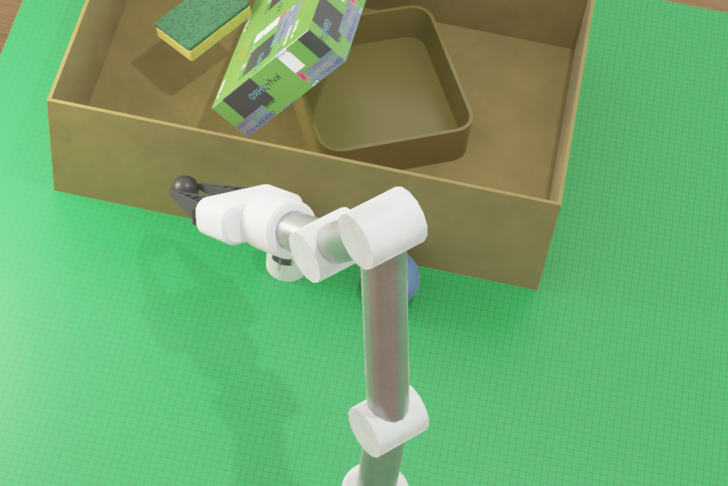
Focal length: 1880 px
(1) What depth would a depth sensor at the camera report for pixel x=262, y=258, in m? Round it.
Solution: 2.3
(2) how far away is the bin at x=390, y=96 from the camera in this shot
Measure in m. Round it.
Solution: 2.4
(3) Depth reading at the sponge at x=201, y=24, in m? Round it.
Solution: 2.3
(4) From where the camera stands, is pixel x=38, y=446 or pixel x=644, y=87 closer?
Solution: pixel x=38, y=446
(5) How far away from the viewer does pixel x=553, y=106 sit, in m? Round it.
Solution: 2.4
